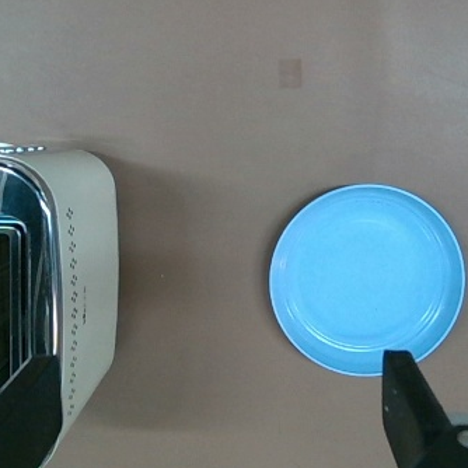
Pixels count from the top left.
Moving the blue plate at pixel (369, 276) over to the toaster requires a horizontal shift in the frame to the left.
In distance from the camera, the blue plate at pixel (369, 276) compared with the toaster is farther.
